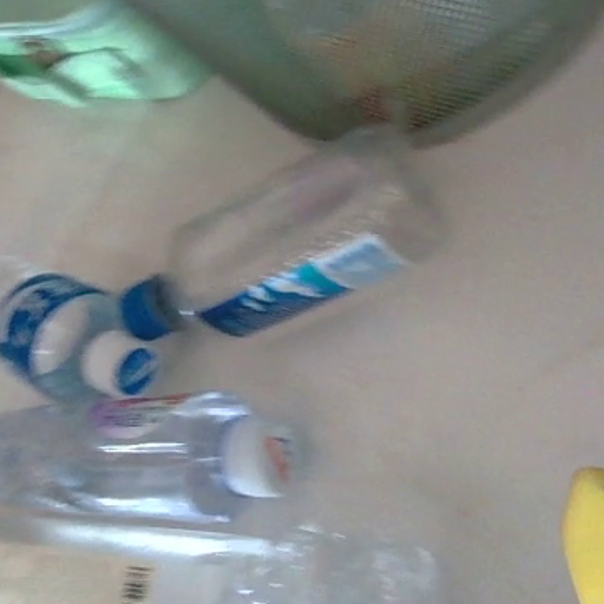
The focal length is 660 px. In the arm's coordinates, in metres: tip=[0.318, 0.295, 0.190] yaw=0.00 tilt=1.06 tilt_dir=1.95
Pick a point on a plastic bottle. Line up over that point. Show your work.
Plastic bottle: at (52, 327)
Where the gripper would land: (551, 561)
Gap right in the picture ≈ -0.204 m
Gap up in the picture ≈ 0.110 m
Picture right, in the arm's axes = (cos(yaw), sin(yaw)) = (cos(0.00), sin(0.00)) = (1.000, 0.000)
Picture up, in the arm's axes = (-sin(yaw), cos(yaw)) = (0.000, 1.000)
Move = gap right · picture right + gap up · picture up = -0.204 · (1.000, 0.000) + 0.110 · (0.000, 1.000) = (-0.204, 0.110) m
Target = tip + move = (0.318, 0.295) + (-0.204, 0.110) = (0.114, 0.405) m
Length of the move = √((-0.204)² + 0.110²) = 0.232 m
Lined up before moving (within 0.02 m)? 0.232 ≥ 0.02, so no
